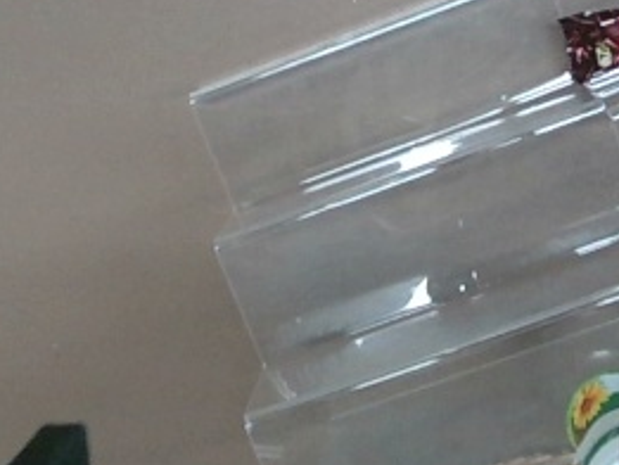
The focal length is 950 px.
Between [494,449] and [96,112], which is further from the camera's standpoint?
[96,112]

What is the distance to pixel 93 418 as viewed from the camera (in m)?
0.654

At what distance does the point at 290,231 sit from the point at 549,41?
19.3 cm

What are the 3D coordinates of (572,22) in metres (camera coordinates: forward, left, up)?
(0.505, -0.146, 0.116)

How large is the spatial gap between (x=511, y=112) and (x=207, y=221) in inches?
8.01

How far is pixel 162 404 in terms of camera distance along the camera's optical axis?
25.52 inches

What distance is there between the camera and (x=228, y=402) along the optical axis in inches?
25.36

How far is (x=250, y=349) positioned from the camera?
2.080 feet

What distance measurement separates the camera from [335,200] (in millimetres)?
584

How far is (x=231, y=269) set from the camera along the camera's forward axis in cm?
56.3

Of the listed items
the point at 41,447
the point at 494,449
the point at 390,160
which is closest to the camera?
the point at 41,447

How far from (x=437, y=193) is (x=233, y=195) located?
12.9 cm

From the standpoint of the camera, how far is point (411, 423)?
0.527 metres

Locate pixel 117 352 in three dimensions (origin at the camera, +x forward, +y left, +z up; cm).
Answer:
(64.3, 12.2, -7.5)

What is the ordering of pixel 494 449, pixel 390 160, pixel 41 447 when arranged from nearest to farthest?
pixel 41 447 → pixel 494 449 → pixel 390 160

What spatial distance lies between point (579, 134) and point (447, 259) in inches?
5.26

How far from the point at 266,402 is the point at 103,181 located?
18.6 centimetres

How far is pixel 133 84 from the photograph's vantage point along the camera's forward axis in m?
0.596

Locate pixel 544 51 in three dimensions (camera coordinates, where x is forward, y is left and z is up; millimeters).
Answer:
(555, -142, 110)

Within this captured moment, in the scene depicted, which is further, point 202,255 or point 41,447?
point 202,255

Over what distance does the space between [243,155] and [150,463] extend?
0.706ft

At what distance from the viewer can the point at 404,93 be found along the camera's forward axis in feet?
1.884

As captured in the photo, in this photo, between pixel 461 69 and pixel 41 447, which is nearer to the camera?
pixel 41 447
